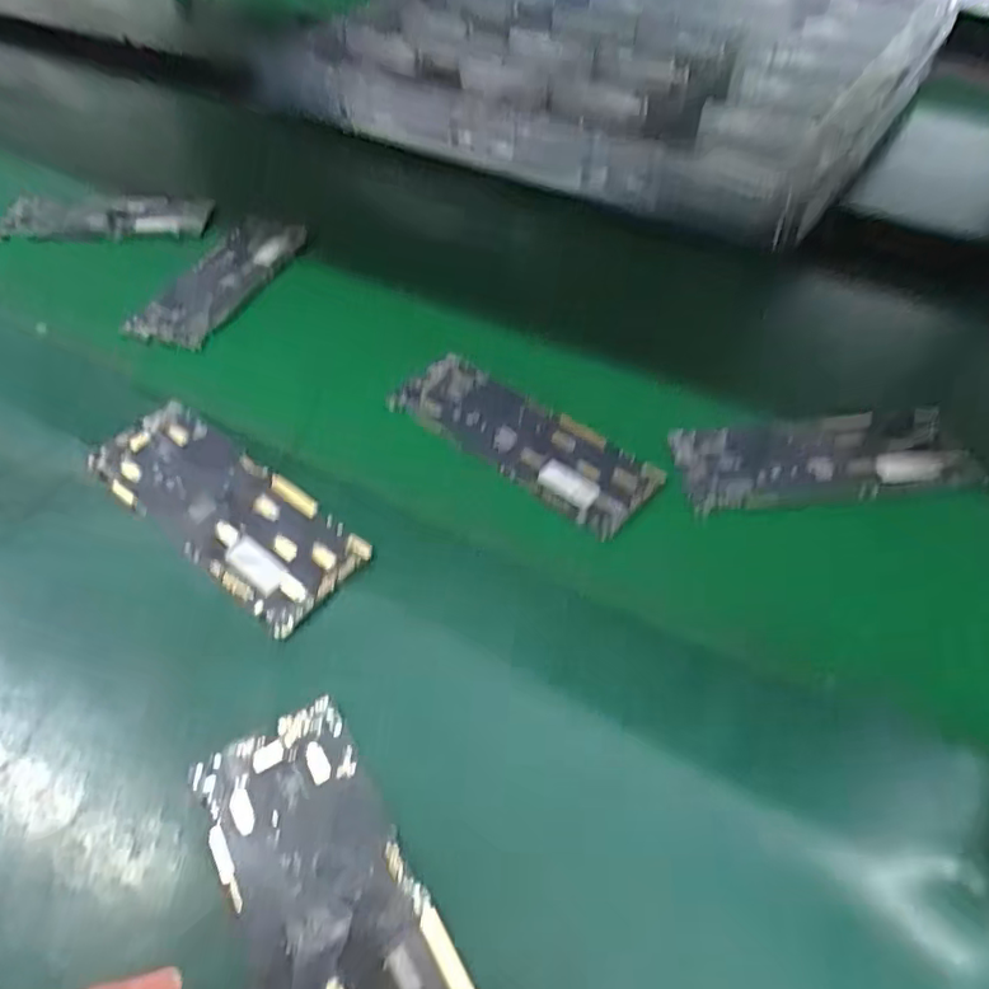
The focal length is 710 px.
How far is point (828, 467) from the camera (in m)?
0.298
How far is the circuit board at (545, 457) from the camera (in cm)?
31.4
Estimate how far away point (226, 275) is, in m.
0.401
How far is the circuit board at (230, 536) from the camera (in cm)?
27.8
